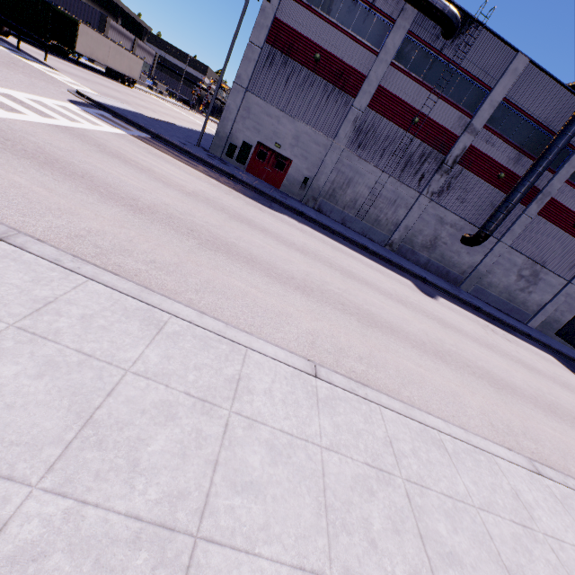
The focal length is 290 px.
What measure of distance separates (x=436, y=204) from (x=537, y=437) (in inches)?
764

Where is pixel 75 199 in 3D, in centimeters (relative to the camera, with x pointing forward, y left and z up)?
(650, 479, 200)

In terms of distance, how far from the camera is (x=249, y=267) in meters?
7.96

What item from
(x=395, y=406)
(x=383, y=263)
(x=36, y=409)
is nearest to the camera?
(x=36, y=409)

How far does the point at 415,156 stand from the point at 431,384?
1981 centimetres

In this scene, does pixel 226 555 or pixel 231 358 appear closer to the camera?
pixel 226 555

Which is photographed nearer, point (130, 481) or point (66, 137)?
point (130, 481)

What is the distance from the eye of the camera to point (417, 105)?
20297 mm

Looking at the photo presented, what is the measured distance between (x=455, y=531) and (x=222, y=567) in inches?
118

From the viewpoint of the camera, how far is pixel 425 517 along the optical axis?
11.5ft

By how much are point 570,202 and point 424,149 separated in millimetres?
12663

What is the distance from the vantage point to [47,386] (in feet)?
8.84

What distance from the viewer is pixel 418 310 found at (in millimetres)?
12969

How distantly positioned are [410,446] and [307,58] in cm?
2333

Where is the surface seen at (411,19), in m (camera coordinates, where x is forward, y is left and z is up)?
(18.22, -7.89, 16.99)

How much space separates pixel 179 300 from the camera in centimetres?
520

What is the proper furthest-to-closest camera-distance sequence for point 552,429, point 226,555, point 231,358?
point 552,429 → point 231,358 → point 226,555

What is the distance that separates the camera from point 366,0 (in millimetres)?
18078

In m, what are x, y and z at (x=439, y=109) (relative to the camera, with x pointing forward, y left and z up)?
(20.34, -10.78, 12.62)

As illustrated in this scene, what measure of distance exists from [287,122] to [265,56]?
4.18m

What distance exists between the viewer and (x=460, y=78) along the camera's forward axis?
64.5 feet

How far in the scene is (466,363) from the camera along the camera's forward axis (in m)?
10.0

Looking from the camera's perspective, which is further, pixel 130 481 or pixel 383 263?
pixel 383 263
